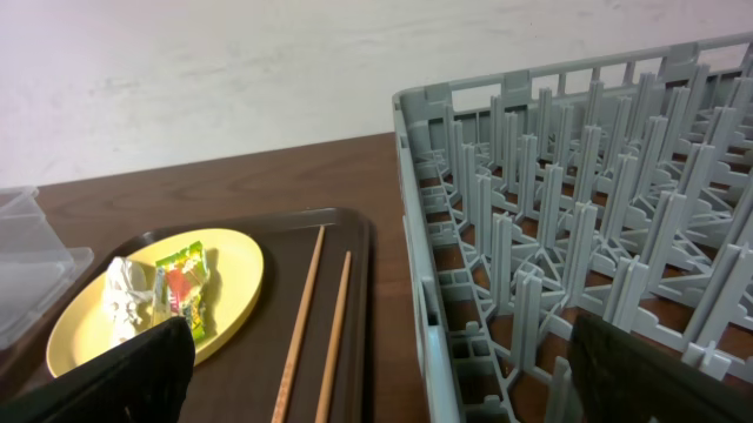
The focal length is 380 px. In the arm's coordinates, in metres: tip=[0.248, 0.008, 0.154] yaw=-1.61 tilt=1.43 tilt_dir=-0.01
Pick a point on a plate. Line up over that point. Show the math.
Plate: at (79, 338)
Going straight down, the gripper lands: below the picture
Gap right in the picture: about -0.290 m
Gap up in the picture: about 0.153 m
Picture right, in the arm's axes = (cos(yaw), sin(yaw)) = (cos(-1.61), sin(-1.61)) = (-0.039, -0.999)
Picture up, in the arm's axes = (-sin(yaw), cos(yaw)) = (0.999, -0.039)
Move = gap right * picture right + gap up * picture up = -0.290 * (-0.039, -0.999) + 0.153 * (0.999, -0.039) = (0.164, 0.284) m
Target = tip + move = (0.248, 0.008) + (0.164, 0.284) = (0.412, 0.292) m
Length of the move = sqrt(0.164^2 + 0.284^2) = 0.328 m
Lined up before the move (within 0.02 m)? 0.328 >= 0.02, so no
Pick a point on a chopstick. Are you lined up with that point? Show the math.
Chopstick: at (291, 362)
Going straight down, the gripper lands: below the picture
Gap right in the picture: about -0.091 m
Gap up in the picture: about 0.113 m
Picture right, in the arm's axes = (cos(yaw), sin(yaw)) = (cos(-1.61), sin(-1.61)) = (-0.039, -0.999)
Picture up, in the arm's axes = (-sin(yaw), cos(yaw)) = (0.999, -0.039)
Move = gap right * picture right + gap up * picture up = -0.091 * (-0.039, -0.999) + 0.113 * (0.999, -0.039) = (0.116, 0.087) m
Target = tip + move = (0.248, 0.008) + (0.116, 0.087) = (0.364, 0.095) m
Length of the move = sqrt(0.116^2 + 0.087^2) = 0.145 m
Lined up (within 0.02 m)? 0.145 >= 0.02, so no
